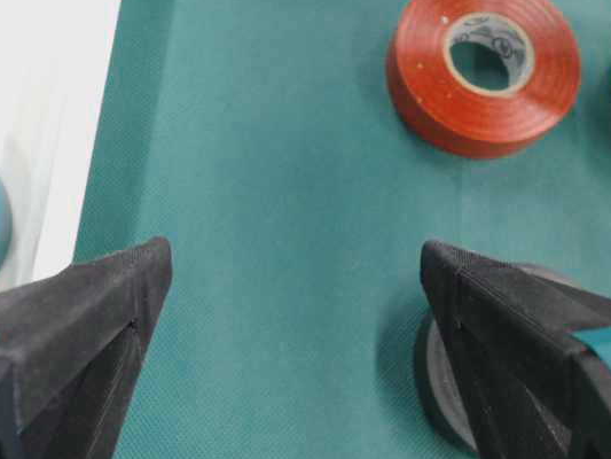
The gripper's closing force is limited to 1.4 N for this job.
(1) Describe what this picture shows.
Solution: An open gripper with two dark fingers is above a green surface, with a red roll of tape at the upper right, a dark round object partly hidden by the right finger, and a white object along the left edge.
(2) Could you work out the distance between the black roll at (437, 387) and the point at (118, 407) (mm)? A rough figure will do. Number only.
Solution: 138
(3) distance from camera to the point at (390, 357) (mm)? A rough figure will do. Number only.
Solution: 265
(4) How much distance separates the camera from the black roll at (437, 387) (mm)? A rough figure will do. Number only.
Solution: 246
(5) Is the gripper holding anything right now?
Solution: No, the gripper is open and there is nothing between its fingers.
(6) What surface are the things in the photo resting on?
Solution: A green, textured surface
(7) Which is nearest the camera out of the point at (486, 232) and the point at (118, 407)?
Solution: point at (118, 407)
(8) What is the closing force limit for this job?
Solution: 1.4 N
